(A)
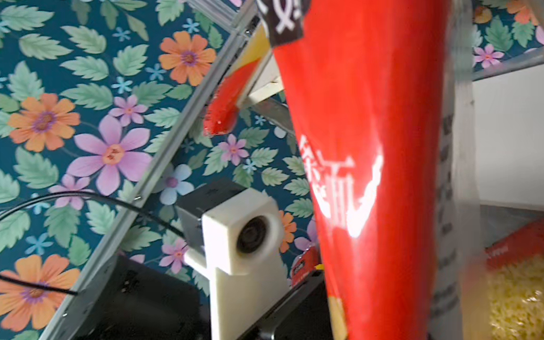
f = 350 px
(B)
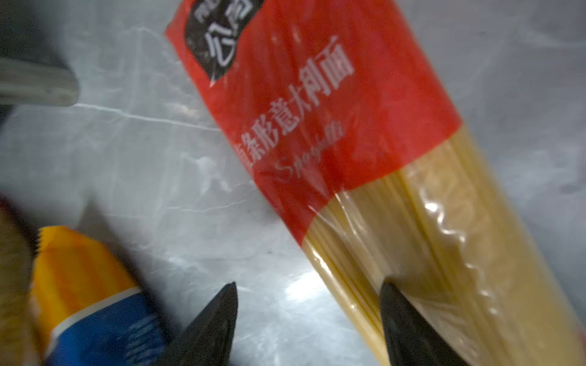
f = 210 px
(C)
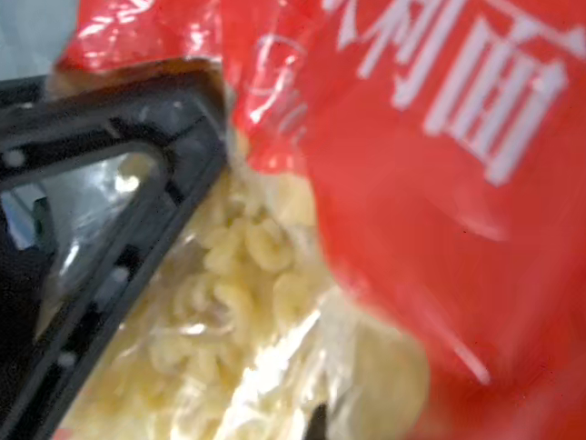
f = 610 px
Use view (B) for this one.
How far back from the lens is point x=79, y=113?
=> 13.8 centimetres
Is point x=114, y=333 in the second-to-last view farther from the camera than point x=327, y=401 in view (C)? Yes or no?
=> Yes
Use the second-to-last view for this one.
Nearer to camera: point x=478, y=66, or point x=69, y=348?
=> Point x=478, y=66
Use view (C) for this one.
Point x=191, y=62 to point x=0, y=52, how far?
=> 36.1 centimetres
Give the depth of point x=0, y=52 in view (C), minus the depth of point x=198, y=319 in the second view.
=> 34.6 centimetres
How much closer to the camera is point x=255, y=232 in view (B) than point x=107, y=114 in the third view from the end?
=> 73.1 centimetres
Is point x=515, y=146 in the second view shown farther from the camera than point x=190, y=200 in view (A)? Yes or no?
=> No
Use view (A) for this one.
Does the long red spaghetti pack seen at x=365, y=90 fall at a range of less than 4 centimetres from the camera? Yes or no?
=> No
